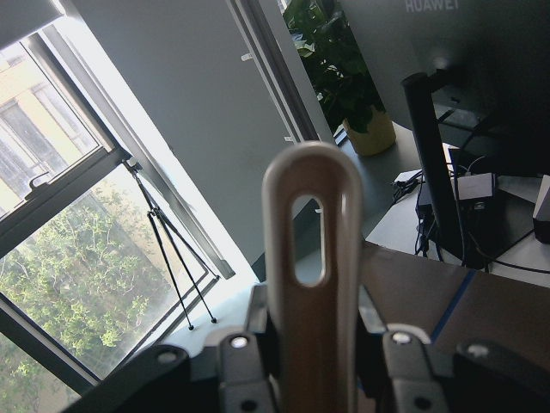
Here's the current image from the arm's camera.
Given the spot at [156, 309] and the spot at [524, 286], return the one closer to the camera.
the spot at [524, 286]

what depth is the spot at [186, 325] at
approx. 209 cm

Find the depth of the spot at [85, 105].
approx. 158 cm

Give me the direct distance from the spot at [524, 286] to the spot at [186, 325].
approx. 183 cm

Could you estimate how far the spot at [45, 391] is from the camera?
approx. 187 cm

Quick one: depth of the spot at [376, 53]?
approx. 74 cm

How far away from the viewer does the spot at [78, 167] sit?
approx. 166 cm

